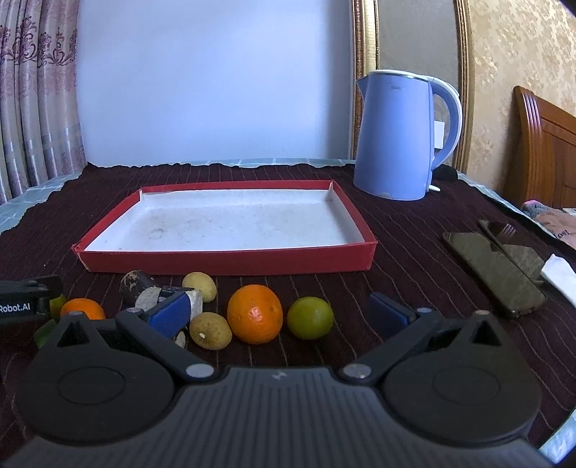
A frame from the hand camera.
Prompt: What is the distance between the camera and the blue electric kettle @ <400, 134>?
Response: Approximately 0.414 metres.

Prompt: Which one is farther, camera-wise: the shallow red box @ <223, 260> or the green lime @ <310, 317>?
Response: The shallow red box.

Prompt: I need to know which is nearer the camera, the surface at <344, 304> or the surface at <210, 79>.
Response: The surface at <344, 304>.

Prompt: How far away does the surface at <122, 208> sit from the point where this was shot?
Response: Approximately 0.349 metres.

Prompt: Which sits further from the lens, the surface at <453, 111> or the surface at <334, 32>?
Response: The surface at <334, 32>.

